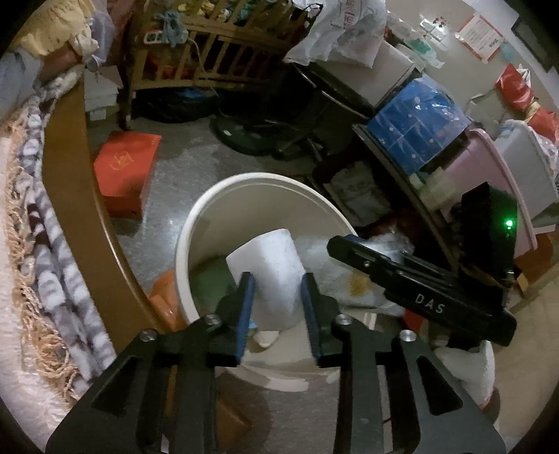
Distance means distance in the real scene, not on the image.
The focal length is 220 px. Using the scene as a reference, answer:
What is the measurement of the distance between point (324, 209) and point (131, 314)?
28.6cm

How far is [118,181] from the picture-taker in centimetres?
50.9

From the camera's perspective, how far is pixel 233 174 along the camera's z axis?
0.905m

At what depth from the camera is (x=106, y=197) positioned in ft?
1.555

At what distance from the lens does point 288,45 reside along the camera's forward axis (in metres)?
0.823

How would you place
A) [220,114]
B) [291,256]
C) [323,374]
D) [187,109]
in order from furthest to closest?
1. [220,114]
2. [187,109]
3. [323,374]
4. [291,256]

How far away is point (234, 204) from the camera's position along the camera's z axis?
0.277m

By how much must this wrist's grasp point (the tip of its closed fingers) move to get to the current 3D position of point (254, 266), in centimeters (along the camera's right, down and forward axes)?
(-1.2, -1.4, -1.2)

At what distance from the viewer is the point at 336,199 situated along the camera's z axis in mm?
930

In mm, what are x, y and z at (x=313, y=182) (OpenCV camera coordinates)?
(174, -220, 995)

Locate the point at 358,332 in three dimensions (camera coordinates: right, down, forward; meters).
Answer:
(0.030, 0.038, 0.069)

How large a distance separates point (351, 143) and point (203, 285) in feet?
2.601

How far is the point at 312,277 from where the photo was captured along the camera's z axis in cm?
11.5

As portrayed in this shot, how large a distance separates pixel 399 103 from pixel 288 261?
84.7cm

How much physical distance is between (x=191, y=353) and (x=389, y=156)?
863mm

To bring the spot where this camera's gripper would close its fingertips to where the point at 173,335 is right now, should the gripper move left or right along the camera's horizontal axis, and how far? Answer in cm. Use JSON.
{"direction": "left", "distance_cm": 4.1}

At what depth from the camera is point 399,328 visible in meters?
0.879

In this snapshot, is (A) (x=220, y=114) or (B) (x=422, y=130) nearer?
(B) (x=422, y=130)

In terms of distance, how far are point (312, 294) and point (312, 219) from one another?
0.250m

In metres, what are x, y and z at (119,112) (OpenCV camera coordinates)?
(-0.713, -0.527, 0.678)

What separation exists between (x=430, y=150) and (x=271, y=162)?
74.9 cm

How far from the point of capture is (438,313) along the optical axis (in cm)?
9.4

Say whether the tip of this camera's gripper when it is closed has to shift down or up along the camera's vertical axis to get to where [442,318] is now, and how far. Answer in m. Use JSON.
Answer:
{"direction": "down", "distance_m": 0.019}

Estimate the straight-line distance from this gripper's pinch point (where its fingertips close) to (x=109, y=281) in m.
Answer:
0.136

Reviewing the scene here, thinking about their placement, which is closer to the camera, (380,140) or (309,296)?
(309,296)

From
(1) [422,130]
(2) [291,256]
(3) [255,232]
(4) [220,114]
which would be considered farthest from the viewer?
(4) [220,114]

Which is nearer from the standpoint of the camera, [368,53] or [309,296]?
[309,296]
